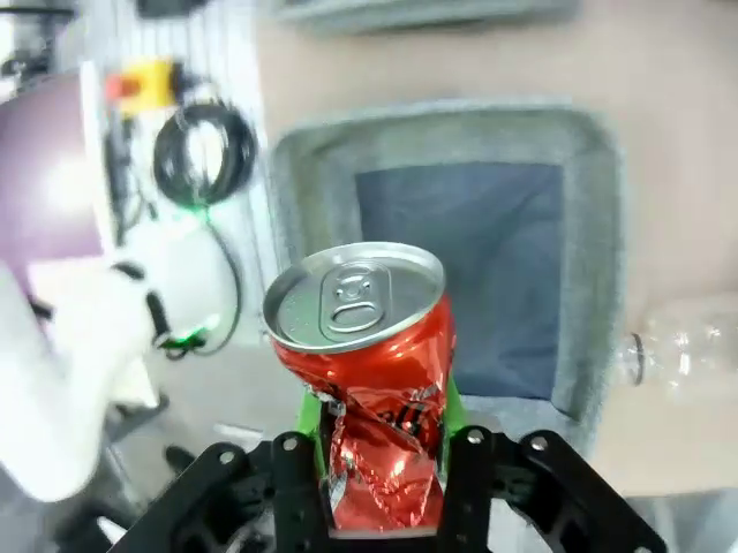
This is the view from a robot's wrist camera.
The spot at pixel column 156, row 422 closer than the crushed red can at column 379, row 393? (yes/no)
No.

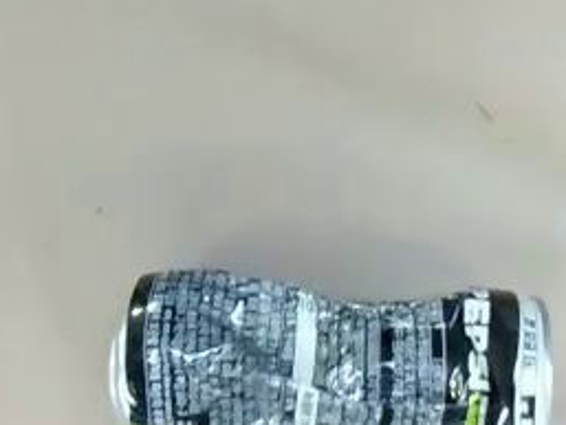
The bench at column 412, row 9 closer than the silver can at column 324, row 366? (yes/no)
No.

